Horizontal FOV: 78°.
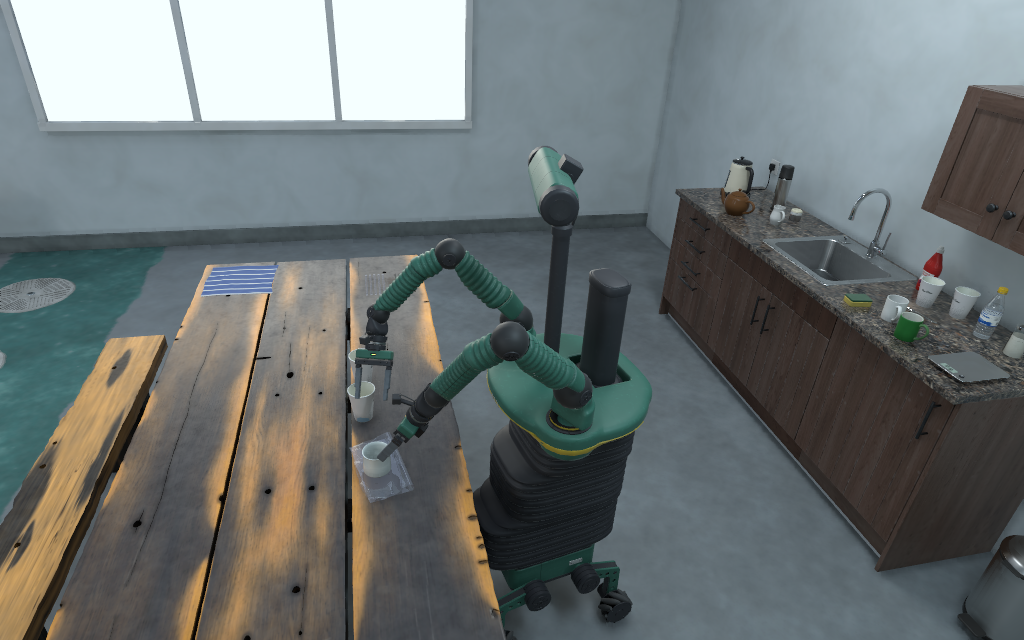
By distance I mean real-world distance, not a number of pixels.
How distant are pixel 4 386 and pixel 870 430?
14.118ft

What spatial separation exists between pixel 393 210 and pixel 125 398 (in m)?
3.016

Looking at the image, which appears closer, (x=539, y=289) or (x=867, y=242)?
(x=867, y=242)

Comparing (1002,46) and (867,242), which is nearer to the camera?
(1002,46)

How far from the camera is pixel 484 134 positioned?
5.181m

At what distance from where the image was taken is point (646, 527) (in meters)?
2.783

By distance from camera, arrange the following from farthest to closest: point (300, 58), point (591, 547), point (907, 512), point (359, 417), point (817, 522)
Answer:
point (300, 58)
point (817, 522)
point (907, 512)
point (591, 547)
point (359, 417)

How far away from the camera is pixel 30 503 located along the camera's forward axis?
7.067 ft

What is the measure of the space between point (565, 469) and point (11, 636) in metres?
1.614

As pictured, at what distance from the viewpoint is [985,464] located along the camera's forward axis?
7.908ft

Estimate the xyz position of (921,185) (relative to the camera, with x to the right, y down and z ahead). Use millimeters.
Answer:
(1921, -631, 2969)

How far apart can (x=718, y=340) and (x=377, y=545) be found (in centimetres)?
260.5

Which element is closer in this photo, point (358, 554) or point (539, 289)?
point (358, 554)

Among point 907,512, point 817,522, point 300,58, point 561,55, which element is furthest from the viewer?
point 561,55

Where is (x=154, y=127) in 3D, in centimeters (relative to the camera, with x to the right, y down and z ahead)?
(-258.1, -139.0, 456.9)

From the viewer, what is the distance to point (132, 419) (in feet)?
8.580

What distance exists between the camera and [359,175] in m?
5.124

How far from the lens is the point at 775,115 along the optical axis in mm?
3972

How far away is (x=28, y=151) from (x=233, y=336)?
10.815ft

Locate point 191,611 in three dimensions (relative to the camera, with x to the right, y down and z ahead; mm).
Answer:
(-766, 697, 1513)

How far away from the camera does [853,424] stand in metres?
2.705

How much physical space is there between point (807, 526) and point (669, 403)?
969mm

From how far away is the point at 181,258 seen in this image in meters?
4.878
